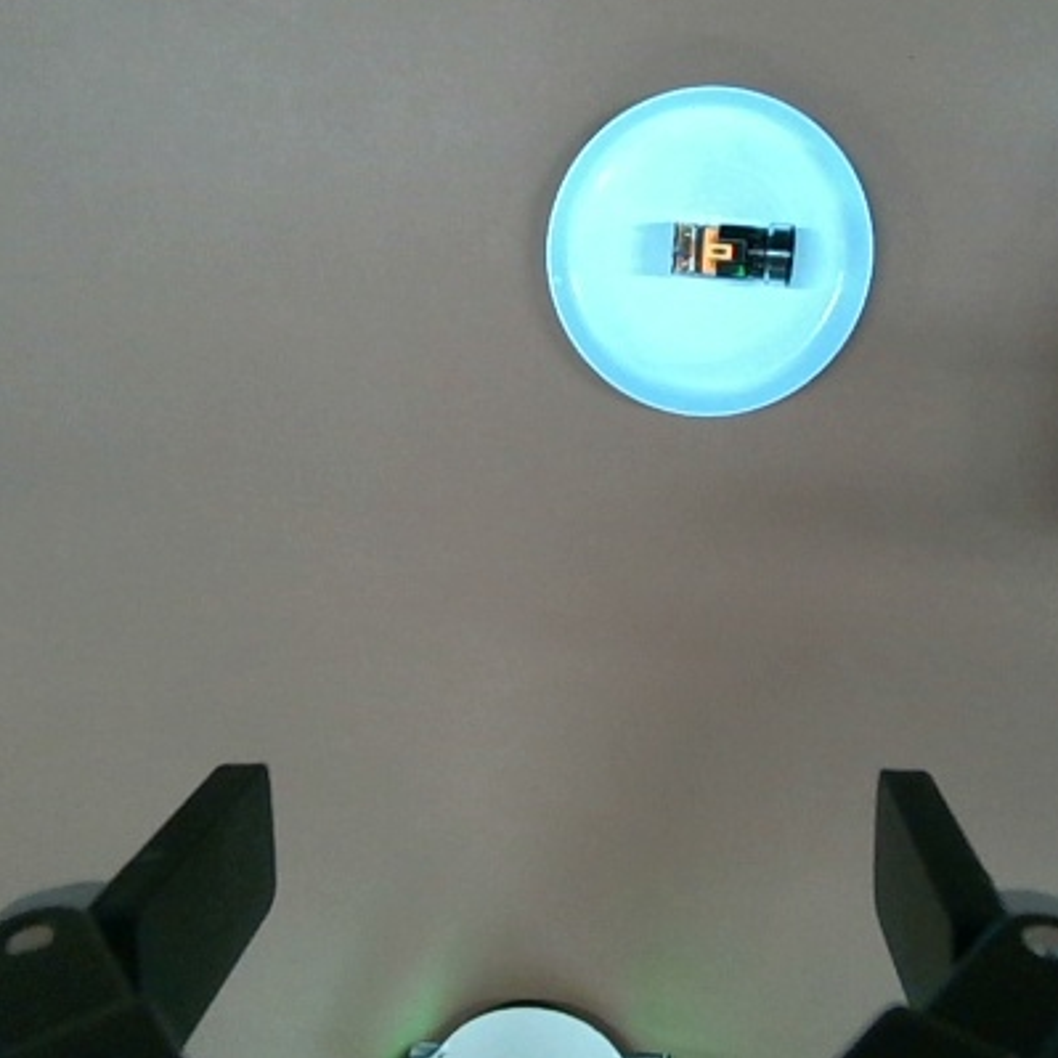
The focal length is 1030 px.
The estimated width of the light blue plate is 18.5 cm.
